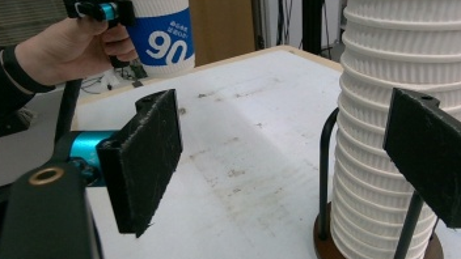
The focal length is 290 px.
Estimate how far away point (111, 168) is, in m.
0.069
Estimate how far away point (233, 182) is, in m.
0.343
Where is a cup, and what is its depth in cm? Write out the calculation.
Pixel: (159, 33)
Edge pixels: (128, 32), (189, 24)
Apparent size = √((189 − 128)² + (32 − 24)²) = 62 px
Actual size ≈ 6.1 cm
Depth = focal length × actual size ÷ apparent size = 290 × 6.1 ÷ 62 = 28.5 cm
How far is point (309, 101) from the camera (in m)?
0.507
